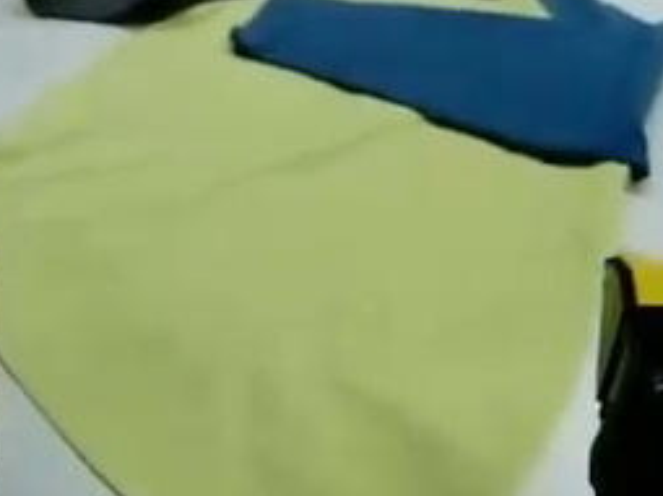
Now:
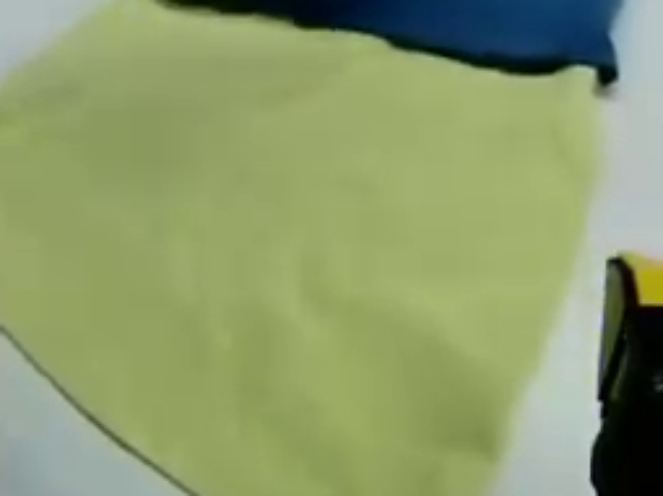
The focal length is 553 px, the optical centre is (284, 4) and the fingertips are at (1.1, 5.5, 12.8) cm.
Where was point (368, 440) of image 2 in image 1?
out of view
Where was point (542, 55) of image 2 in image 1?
[575, 145]
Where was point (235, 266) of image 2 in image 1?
[245, 337]
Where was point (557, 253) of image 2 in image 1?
[570, 356]
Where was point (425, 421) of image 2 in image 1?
out of view
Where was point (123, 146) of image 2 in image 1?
[140, 200]
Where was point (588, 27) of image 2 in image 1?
[624, 116]
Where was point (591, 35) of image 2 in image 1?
[626, 126]
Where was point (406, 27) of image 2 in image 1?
[441, 100]
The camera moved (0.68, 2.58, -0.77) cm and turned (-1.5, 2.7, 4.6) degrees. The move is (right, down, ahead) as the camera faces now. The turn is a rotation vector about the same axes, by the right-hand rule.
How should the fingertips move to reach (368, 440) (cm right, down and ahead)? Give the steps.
In image 1: out of view, so can't triangulate
Estimated depth: about 13.2 cm
Right of the camera: about 2.6 cm
Down from the camera: about 13.7 cm
From the fingertips = (right, down, depth) - fingertips = (2.6, 13.7, 13.2) - (1.1, 5.5, 12.8) = (1.5, 8.2, 0.4) cm
Between the fingers? no
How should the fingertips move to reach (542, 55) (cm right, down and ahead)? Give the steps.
In image 1: (575, 145)
Lens distortion: too large to triangulate
Estimated depth: about 25.9 cm
Right of the camera: about 13.1 cm
Down from the camera: about 2.6 cm
From the fingertips = (right, down, depth) - fingertips = (13.1, 2.6, 25.9) - (1.1, 5.5, 12.8) = (12.0, -2.9, 13.1) cm
Between the fingers? no
